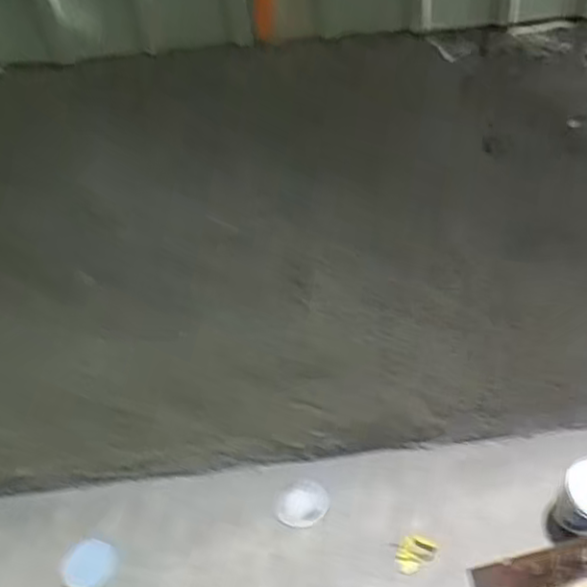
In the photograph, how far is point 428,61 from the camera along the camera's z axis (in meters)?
0.910

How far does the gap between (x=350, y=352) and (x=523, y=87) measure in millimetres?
596

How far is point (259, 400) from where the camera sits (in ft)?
4.743

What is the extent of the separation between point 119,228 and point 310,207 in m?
0.289

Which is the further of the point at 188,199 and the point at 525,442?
the point at 525,442

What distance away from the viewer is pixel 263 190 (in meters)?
1.063

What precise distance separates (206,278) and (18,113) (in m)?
0.357

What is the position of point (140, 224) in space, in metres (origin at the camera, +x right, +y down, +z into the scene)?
(-0.222, -0.097, 1.099)

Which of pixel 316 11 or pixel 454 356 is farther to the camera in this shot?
pixel 454 356

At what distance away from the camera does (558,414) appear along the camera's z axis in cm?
150.6

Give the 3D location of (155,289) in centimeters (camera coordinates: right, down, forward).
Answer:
(-22.6, 0.0, 121.2)

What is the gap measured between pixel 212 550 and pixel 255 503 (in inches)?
5.32

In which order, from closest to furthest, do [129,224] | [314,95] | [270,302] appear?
[314,95]
[129,224]
[270,302]

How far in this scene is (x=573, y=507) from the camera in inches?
50.15

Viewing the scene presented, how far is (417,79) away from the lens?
0.933m

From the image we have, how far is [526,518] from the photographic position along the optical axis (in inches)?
56.64

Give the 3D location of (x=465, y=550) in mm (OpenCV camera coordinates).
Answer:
(375, 560, 1398)

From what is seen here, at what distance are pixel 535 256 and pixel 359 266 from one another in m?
0.334

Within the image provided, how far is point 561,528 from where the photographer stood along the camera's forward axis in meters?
1.312

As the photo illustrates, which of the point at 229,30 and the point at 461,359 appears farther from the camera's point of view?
the point at 461,359

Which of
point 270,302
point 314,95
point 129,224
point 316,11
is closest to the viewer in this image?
point 316,11

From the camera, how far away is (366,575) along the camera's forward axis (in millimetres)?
1378

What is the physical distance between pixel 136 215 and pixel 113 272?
0.140 meters
